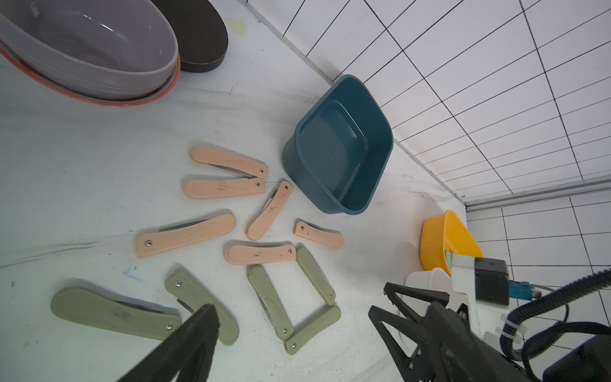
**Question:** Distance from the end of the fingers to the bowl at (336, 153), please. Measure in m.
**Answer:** about 0.352 m

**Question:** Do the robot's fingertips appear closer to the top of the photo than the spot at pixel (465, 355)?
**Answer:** yes

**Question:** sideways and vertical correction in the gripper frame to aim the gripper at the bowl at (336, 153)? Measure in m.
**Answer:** right by 0.040 m / down by 0.039 m

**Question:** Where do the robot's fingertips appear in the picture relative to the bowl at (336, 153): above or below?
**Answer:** below

